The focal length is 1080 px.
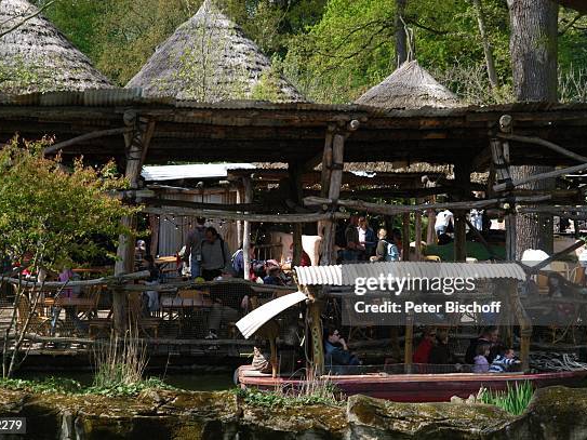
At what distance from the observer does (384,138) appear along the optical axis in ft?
58.5

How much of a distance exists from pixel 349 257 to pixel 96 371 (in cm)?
573

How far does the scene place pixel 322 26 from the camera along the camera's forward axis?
36044 millimetres

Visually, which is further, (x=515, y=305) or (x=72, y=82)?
(x=72, y=82)

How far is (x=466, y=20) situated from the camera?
121 feet

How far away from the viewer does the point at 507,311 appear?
15.3 metres

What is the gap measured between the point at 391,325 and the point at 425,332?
66 centimetres

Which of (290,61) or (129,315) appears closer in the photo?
(129,315)

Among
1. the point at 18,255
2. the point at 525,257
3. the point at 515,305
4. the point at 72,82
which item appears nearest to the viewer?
the point at 18,255

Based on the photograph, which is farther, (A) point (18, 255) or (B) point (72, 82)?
(B) point (72, 82)

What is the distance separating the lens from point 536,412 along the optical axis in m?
9.78

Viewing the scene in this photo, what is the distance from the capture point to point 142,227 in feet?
75.0

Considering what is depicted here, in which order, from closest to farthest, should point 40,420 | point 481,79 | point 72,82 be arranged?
point 40,420
point 72,82
point 481,79

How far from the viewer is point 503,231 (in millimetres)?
25476

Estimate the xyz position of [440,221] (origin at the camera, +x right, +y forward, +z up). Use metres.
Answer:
(3.82, 27.95, -0.03)

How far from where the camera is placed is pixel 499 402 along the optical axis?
12.1 m

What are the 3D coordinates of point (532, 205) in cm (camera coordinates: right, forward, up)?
(381, 1718, 22)

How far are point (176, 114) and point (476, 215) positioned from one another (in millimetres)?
12912

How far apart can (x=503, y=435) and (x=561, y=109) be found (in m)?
7.68

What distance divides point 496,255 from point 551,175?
572 cm

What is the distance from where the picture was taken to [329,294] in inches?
552

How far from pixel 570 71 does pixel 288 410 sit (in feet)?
80.9

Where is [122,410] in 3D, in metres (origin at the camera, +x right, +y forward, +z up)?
(-1.61, 10.10, -1.79)
